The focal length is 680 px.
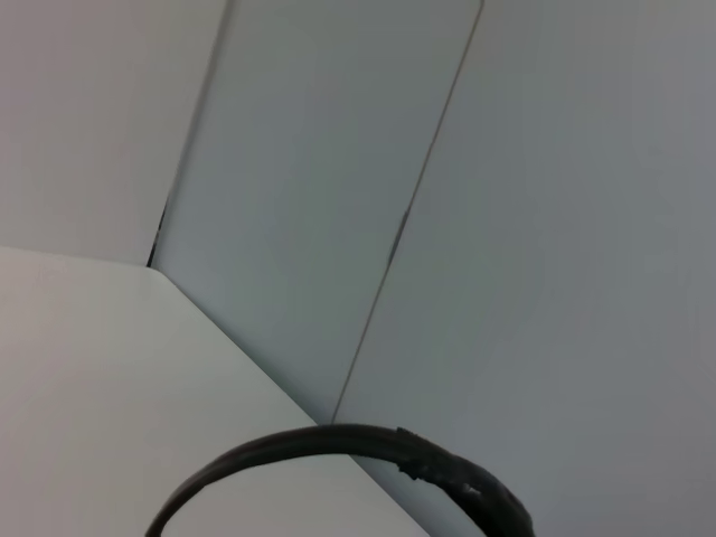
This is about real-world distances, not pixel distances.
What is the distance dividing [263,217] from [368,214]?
6.10 inches

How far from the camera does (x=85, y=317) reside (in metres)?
0.636

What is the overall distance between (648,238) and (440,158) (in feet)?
0.586

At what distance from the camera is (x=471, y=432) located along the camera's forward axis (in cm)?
48.7

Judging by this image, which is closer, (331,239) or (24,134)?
(331,239)

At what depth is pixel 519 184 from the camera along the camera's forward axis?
18.72 inches

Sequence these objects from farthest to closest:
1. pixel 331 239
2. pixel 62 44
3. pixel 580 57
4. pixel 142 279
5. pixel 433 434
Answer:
pixel 142 279, pixel 62 44, pixel 331 239, pixel 433 434, pixel 580 57

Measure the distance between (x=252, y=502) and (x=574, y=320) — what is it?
0.790 feet

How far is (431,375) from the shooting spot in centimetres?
51.9

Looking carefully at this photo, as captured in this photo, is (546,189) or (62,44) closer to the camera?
(546,189)

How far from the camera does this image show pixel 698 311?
384 millimetres

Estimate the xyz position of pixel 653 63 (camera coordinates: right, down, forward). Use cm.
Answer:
(17.5, -12.6, 41.5)

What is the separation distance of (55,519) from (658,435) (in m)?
0.339

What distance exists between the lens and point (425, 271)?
20.90 inches

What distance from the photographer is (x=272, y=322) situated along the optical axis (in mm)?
668

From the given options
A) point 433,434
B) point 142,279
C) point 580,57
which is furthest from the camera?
point 142,279

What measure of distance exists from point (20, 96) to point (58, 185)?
0.101 m

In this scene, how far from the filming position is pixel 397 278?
552mm

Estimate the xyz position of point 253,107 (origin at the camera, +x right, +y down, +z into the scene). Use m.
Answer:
(-0.119, -0.173, 0.723)

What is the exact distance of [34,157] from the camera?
2.378ft

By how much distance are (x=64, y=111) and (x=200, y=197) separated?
0.542 feet

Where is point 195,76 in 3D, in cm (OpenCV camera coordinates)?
(-19.6, -22.3, 78.6)
